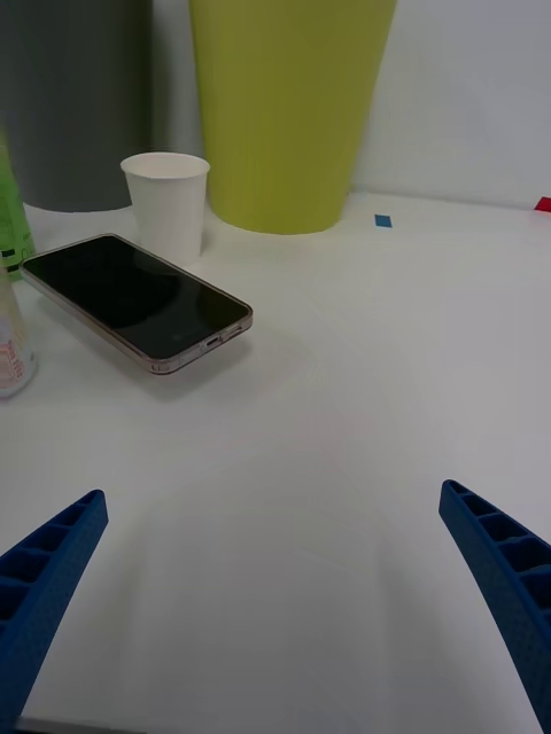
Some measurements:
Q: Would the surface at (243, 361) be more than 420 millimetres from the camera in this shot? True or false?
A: False.
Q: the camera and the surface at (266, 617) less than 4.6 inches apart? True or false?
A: False.
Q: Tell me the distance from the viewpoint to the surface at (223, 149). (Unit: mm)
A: Approximately 443 millimetres.
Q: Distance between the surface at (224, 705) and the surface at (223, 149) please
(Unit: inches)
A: Approximately 17.4 inches.
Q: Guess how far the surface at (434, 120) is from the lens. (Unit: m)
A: Approximately 0.559 metres.
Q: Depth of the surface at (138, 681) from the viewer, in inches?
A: Approximately 6.2 inches.
